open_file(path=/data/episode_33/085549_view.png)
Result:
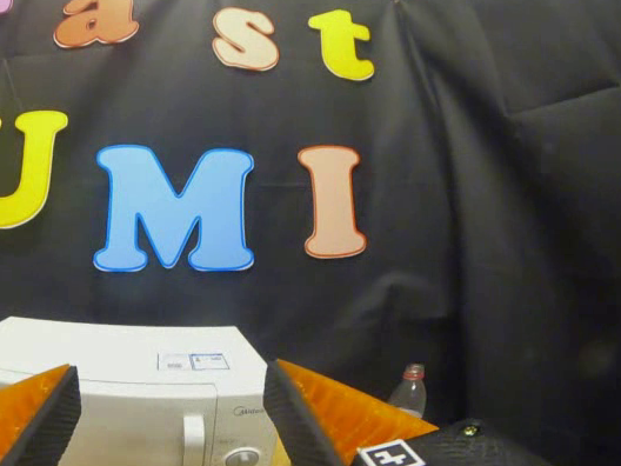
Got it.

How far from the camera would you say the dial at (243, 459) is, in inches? 13.5 inches
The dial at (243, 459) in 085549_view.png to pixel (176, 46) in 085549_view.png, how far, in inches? 37.5 inches
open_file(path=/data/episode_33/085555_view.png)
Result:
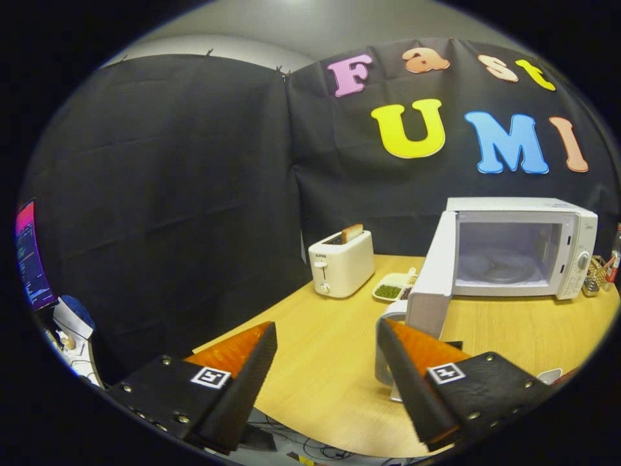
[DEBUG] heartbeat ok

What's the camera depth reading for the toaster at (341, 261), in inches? 20.2 inches
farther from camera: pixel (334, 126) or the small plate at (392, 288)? pixel (334, 126)
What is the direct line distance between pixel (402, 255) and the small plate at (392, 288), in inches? 13.8 inches
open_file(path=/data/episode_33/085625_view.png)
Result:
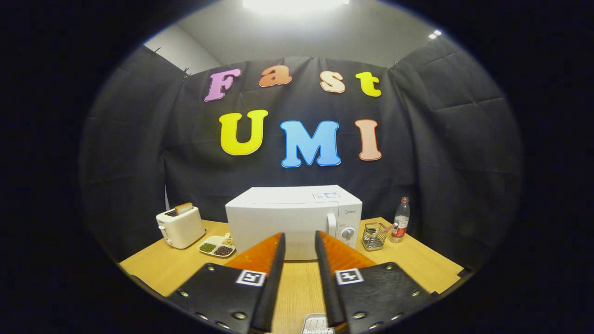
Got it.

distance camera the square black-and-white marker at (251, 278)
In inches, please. 2.5 inches
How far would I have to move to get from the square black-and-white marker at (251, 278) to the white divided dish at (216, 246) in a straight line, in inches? 23.2 inches
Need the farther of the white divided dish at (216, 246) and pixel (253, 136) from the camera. pixel (253, 136)
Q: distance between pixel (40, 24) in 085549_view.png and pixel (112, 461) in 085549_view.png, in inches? 42.7 inches
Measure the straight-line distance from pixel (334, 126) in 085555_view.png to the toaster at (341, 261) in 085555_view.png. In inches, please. 29.7 inches
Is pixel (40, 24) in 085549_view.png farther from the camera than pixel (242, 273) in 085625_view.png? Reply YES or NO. YES
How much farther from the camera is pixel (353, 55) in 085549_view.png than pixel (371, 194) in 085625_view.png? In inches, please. 5.6 inches
